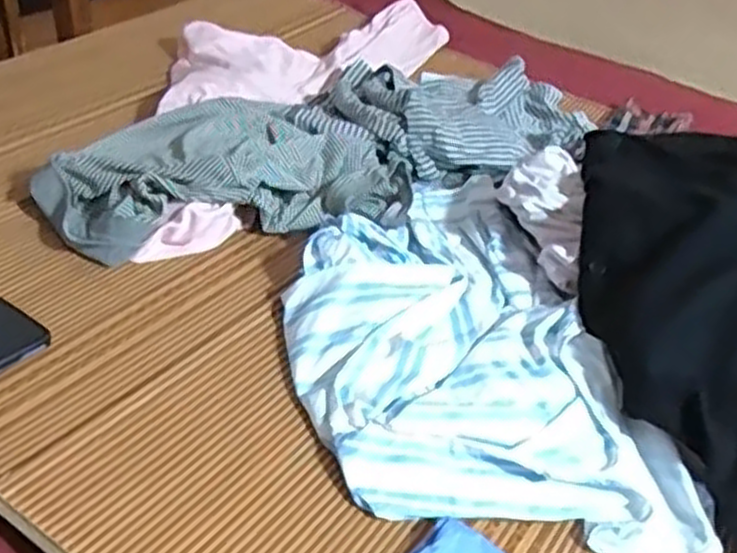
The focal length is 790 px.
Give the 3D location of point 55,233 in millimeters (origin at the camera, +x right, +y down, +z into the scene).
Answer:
(-296, -40, 741)

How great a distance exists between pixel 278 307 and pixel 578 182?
33.6cm

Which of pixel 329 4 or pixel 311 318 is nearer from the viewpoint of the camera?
pixel 311 318

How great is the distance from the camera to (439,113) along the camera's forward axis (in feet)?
3.005

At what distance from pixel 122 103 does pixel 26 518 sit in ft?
2.011

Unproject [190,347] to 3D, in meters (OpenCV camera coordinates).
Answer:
(-0.149, 0.060, 0.652)

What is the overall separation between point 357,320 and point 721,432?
292 millimetres

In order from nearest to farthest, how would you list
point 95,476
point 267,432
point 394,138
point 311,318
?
point 95,476
point 267,432
point 311,318
point 394,138

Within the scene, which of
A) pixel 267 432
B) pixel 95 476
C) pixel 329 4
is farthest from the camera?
pixel 329 4

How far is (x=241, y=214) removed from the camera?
795 mm

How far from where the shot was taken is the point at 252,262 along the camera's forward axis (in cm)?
76.6

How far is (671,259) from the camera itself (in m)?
0.650

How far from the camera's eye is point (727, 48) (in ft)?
4.672

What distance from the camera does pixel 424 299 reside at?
2.283 ft

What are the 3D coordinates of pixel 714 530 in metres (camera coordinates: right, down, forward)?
(0.254, 0.187, 0.581)

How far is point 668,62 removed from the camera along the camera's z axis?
4.639 ft

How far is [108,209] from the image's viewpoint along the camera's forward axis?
2.481 ft

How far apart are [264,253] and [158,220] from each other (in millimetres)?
107

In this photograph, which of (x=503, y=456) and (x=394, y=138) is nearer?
(x=503, y=456)

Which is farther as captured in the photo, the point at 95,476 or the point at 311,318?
the point at 311,318

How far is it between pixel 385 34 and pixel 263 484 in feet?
2.738

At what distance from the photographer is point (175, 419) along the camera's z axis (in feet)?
1.938

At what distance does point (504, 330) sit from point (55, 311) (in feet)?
1.258
